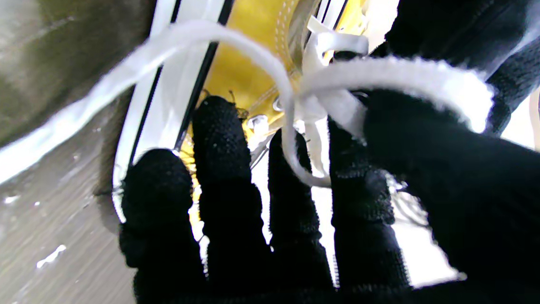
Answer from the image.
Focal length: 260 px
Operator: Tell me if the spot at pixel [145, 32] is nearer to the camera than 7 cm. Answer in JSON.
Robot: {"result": false}
